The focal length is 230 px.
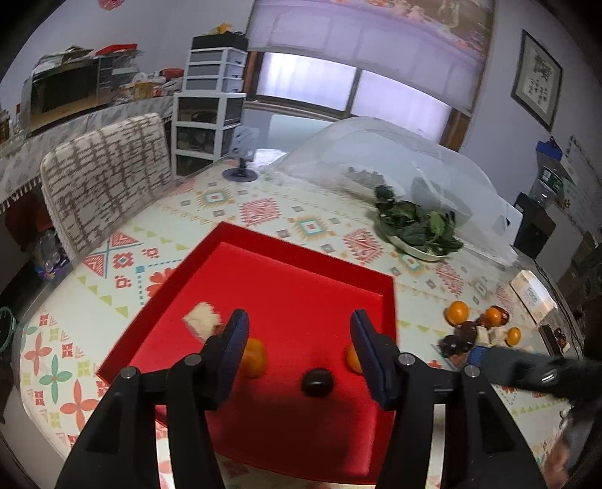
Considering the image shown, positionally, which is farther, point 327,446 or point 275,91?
point 275,91

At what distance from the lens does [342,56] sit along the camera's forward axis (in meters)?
0.983

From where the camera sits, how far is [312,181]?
0.501 metres

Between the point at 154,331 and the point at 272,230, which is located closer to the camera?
the point at 154,331

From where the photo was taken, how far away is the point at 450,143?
3.783ft

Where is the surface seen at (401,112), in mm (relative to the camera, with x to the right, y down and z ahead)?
(689, -957, 1247)

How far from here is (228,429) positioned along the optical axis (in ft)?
0.452

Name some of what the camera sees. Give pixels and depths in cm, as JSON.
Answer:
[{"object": "table", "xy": [112, 271], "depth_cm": 22.0}]

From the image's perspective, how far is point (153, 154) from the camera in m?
0.513

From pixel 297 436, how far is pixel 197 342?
4.82 inches

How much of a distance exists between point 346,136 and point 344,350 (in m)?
0.467

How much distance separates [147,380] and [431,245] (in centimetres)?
46.6

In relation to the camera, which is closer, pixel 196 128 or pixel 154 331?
pixel 154 331

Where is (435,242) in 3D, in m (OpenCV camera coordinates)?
(0.263, -0.023, 0.394)

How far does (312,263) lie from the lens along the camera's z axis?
0.288m

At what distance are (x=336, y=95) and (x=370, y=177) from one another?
117.4 cm

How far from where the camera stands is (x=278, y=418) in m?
0.154

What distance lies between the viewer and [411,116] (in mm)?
1244
